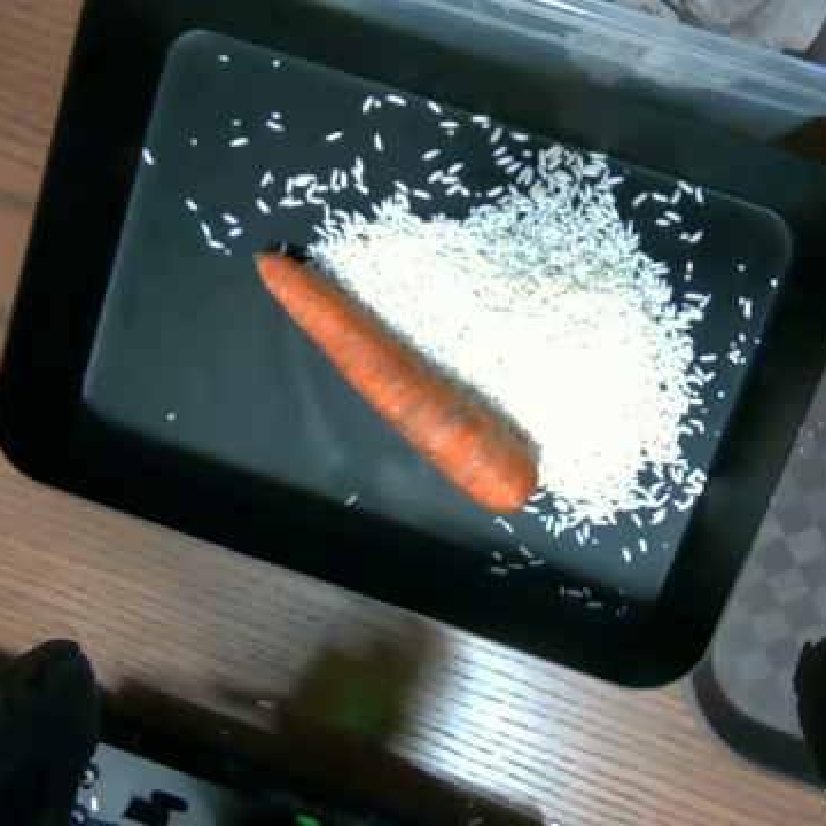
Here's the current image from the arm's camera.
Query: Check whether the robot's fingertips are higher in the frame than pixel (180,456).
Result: No.
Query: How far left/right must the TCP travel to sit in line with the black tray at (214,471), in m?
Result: Around 0.092 metres left.
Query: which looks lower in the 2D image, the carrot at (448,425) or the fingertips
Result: The fingertips are lower in the 2D image.
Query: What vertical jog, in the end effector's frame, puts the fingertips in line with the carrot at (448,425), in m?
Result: Shift 0.048 metres down.
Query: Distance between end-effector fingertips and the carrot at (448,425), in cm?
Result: Around 17.3 centimetres, I'd say.
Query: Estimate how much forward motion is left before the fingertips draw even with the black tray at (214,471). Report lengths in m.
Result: 0.192 metres more.
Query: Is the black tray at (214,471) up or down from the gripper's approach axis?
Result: Move down.
